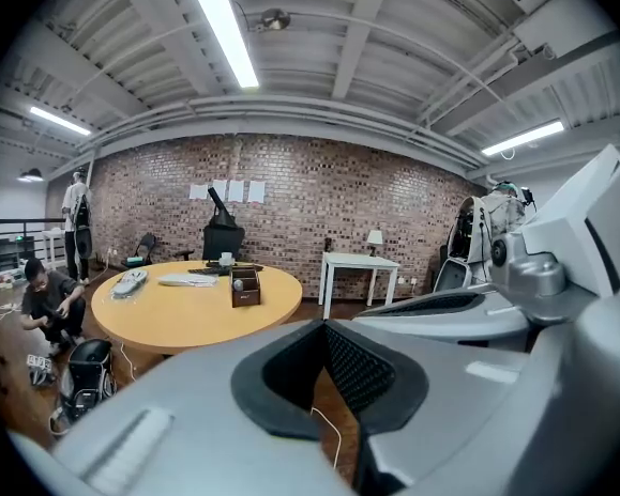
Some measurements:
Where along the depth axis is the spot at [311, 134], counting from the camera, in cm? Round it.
About 206 centimeters.
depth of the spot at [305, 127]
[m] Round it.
About 2.04 meters.
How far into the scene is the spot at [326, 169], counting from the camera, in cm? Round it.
About 213 centimeters.
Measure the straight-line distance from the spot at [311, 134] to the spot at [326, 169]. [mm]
About 597 millimeters.
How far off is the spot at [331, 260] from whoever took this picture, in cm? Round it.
About 175 centimeters.
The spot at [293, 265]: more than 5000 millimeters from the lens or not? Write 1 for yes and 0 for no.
0
